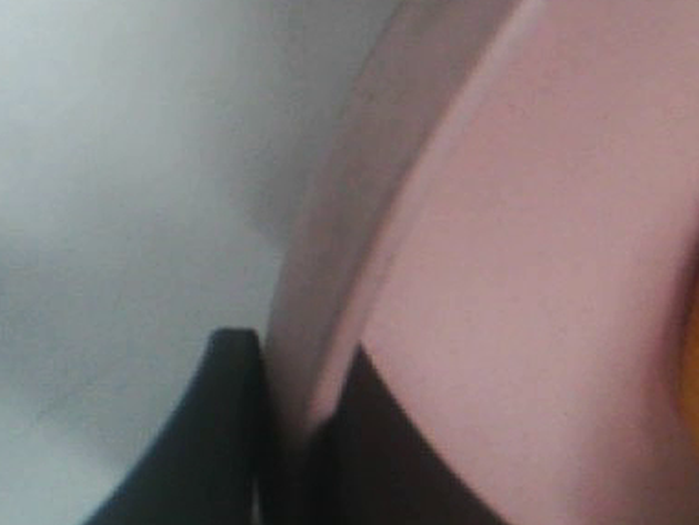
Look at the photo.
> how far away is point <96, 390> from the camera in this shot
215 mm
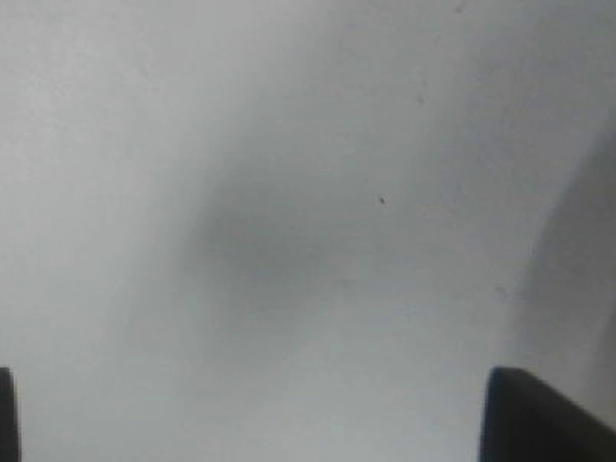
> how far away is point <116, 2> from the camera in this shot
171 mm
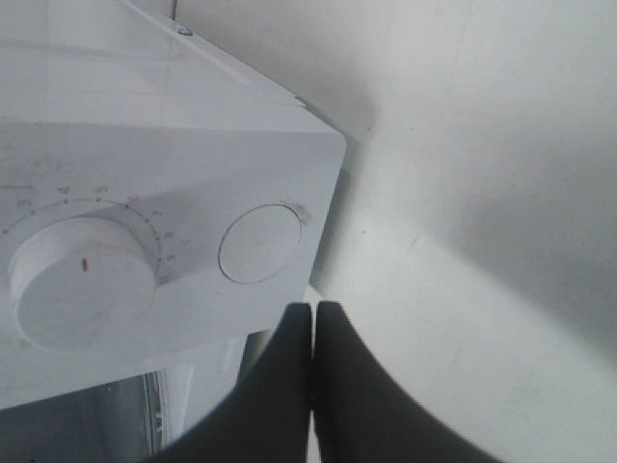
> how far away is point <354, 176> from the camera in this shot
205 mm
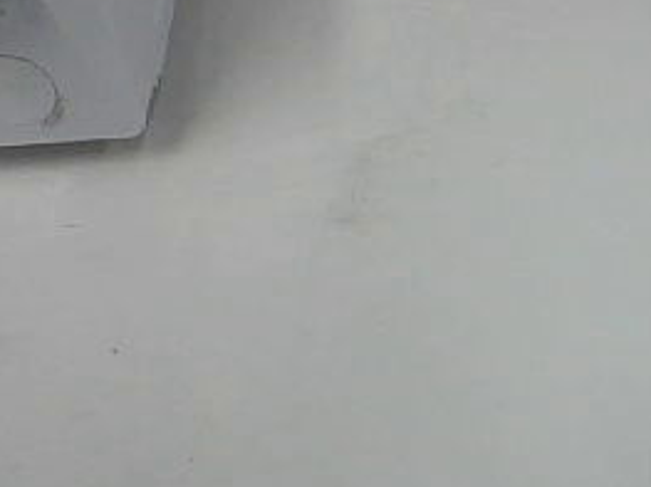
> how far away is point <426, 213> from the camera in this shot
504 mm
